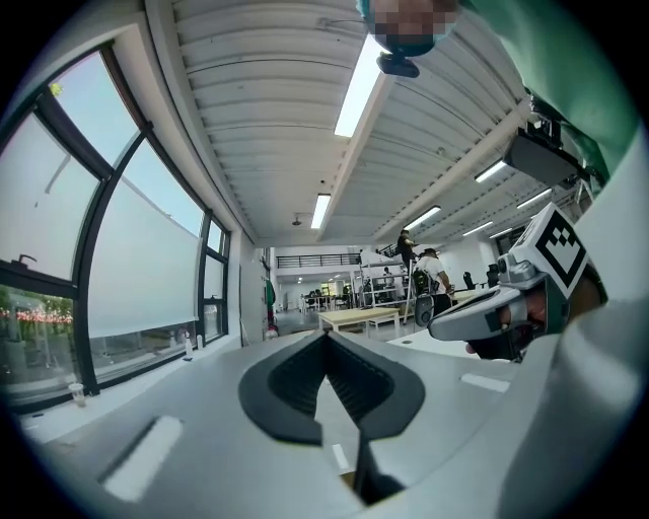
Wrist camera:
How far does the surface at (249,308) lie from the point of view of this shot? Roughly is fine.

9 feet.

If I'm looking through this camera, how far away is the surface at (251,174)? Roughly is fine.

7 feet.

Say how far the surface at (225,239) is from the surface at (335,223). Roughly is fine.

9 feet.

